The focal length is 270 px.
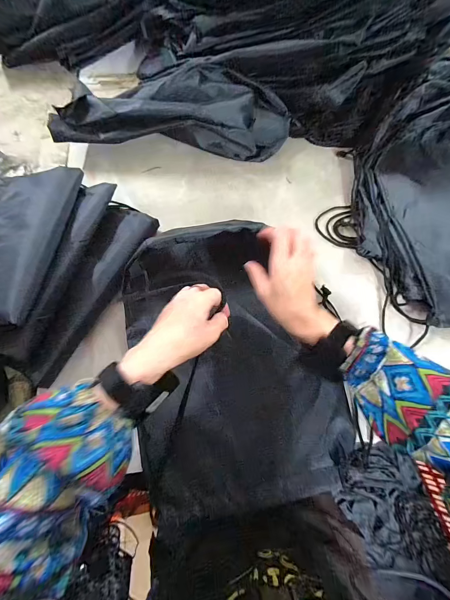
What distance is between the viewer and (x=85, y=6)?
1.813ft

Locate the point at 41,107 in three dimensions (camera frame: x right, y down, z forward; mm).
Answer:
(-401, -420, 590)

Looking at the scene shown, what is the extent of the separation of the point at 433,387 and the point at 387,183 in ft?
1.296

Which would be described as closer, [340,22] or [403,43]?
[340,22]

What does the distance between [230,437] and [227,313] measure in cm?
16.8

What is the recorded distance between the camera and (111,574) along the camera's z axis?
58.0cm

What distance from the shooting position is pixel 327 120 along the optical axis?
0.534 meters

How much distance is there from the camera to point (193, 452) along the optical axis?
0.355 meters

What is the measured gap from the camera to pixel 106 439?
0.225 m

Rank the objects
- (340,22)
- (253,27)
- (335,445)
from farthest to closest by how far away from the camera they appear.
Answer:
(253,27) > (340,22) > (335,445)

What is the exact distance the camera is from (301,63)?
48.0cm

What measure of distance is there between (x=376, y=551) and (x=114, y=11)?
1531mm

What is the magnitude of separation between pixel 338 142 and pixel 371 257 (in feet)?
0.885

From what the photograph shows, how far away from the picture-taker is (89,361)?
394 millimetres

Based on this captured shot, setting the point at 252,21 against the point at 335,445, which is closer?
the point at 335,445

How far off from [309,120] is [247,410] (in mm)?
552

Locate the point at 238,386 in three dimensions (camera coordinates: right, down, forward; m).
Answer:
(0.020, 0.125, 0.391)

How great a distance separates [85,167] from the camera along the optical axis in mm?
527

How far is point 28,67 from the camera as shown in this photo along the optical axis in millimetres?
659

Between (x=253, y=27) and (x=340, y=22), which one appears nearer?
(x=340, y=22)

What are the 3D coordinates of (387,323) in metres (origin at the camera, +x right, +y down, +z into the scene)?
(0.256, 0.037, 0.427)

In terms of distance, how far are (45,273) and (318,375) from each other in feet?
1.319

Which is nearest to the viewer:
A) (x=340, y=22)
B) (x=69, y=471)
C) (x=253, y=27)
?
(x=69, y=471)
